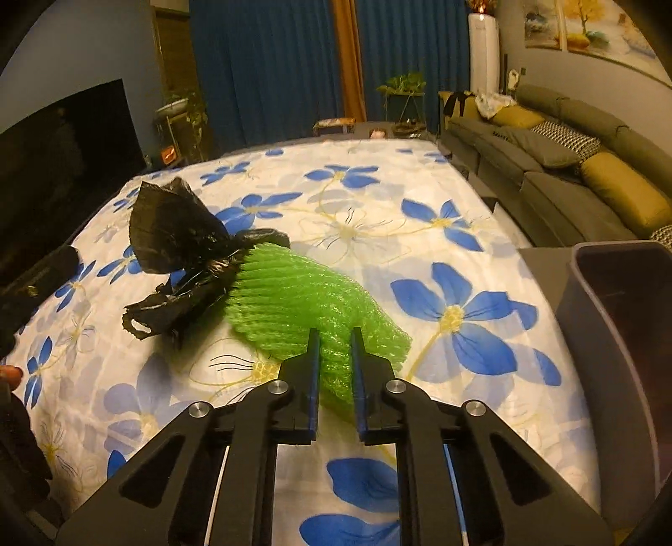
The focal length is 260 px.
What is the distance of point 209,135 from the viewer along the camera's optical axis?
2.56 metres

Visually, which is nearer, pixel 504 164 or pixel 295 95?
pixel 504 164

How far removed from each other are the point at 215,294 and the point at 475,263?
0.21 m

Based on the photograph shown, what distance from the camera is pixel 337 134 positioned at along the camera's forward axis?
140.2cm

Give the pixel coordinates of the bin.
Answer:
[622, 336]

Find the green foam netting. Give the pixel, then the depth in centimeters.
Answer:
(303, 294), 13.8 centimeters

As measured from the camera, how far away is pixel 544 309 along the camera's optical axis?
152 mm

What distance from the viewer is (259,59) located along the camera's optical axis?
217.2 cm

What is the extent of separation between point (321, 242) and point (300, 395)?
0.555 feet

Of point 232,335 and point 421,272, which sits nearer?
point 232,335

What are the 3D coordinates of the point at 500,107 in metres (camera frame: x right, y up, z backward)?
(1.488, 1.500, -1.613)

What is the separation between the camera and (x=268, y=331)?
147 millimetres

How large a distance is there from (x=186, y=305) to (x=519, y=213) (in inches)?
62.39

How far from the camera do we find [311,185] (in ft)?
1.08

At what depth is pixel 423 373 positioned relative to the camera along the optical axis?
0.14 meters

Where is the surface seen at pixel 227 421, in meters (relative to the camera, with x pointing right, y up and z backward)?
(-0.033, -0.045, -0.067)

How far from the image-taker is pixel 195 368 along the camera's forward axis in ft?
0.49

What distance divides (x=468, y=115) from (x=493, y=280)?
2567 millimetres

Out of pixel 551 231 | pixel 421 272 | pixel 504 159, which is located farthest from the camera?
pixel 504 159
